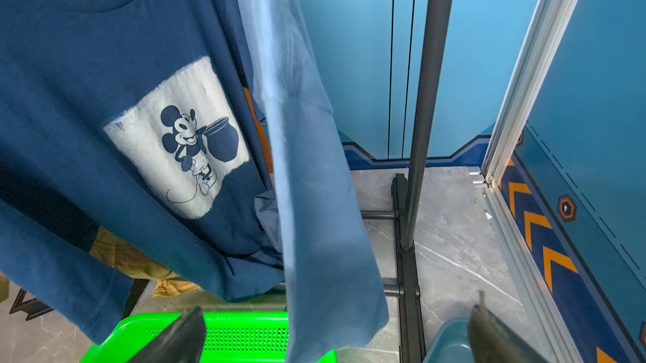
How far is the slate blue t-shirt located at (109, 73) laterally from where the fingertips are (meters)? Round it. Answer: 0.25 m to the left
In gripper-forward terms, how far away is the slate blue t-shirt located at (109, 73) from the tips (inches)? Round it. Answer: 9 in
